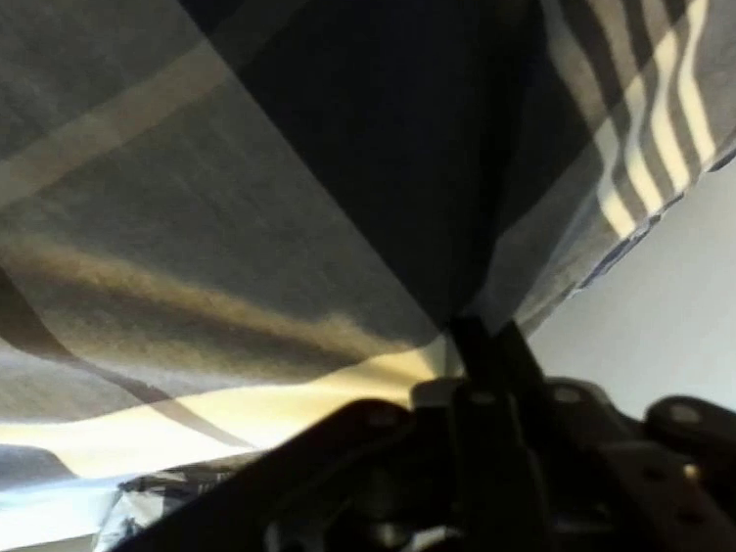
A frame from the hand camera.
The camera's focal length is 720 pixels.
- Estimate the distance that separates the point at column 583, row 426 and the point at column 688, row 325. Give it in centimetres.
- Approx. 132.1 centimetres
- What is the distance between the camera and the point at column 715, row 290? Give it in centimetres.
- Approx. 128.2 centimetres
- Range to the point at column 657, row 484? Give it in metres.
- Approx. 0.096 metres
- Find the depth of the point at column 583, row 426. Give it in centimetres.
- Approx. 11.8 centimetres
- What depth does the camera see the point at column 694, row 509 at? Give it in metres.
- Approx. 0.092 metres
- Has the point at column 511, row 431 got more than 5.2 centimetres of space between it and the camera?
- Yes
